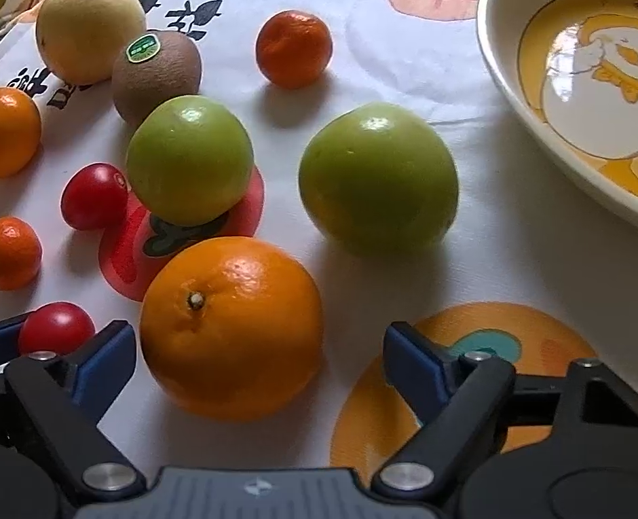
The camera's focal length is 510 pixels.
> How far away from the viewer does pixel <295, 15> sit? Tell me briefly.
Pixel <295, 15> lies at roughly 226 millimeters from the camera.
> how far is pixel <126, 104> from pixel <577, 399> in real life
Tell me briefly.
The distance separating pixel <577, 399> and pixel <126, 104> is roughly 237 millimeters.
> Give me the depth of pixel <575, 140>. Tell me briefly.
The camera sees pixel <575, 140> at a depth of 189 millimeters.
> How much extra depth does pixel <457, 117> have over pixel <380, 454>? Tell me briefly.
Behind pixel <380, 454>, at a greater camera distance, sits pixel <457, 117>, by 55 millimeters.
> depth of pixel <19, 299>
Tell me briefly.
In this image, the depth of pixel <19, 299> is roughly 222 millimeters.
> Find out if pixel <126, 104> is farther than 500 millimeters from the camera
No.
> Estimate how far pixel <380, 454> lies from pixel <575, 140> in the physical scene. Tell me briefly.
Pixel <380, 454> lies at a distance from pixel <575, 140> of about 145 millimeters.
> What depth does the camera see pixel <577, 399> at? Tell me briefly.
Pixel <577, 399> lies at roughly 80 millimeters from the camera.
